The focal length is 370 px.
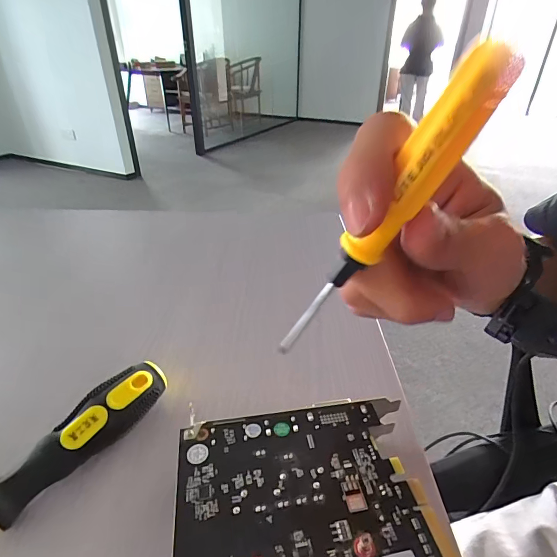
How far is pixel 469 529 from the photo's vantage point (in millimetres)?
380

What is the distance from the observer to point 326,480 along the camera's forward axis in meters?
0.170

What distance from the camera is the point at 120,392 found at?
219 millimetres

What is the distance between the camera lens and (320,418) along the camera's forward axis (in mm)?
198

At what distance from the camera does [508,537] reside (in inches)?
12.58

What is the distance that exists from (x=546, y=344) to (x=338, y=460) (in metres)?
0.150

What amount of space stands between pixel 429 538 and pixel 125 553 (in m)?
0.143

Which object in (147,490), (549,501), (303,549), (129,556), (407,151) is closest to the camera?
(407,151)

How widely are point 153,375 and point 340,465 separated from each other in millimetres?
128

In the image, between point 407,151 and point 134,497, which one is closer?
point 407,151

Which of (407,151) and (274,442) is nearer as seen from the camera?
(407,151)

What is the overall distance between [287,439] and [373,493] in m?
0.047

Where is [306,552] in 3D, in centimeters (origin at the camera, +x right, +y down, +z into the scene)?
(1.1, 10.8, 14.5)

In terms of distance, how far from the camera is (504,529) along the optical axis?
0.331 m

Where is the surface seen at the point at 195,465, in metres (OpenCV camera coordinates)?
(-0.040, 0.089, 0.176)

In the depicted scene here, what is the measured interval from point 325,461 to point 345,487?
0.015 meters

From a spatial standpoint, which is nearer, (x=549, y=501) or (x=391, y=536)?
(x=391, y=536)

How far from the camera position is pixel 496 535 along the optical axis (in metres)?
0.326

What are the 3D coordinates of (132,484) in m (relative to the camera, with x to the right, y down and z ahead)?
(-0.081, 0.114, 0.204)

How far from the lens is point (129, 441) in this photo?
0.743 feet

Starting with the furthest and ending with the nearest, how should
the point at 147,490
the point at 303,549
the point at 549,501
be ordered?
1. the point at 549,501
2. the point at 147,490
3. the point at 303,549

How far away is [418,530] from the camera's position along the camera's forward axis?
6.00 inches
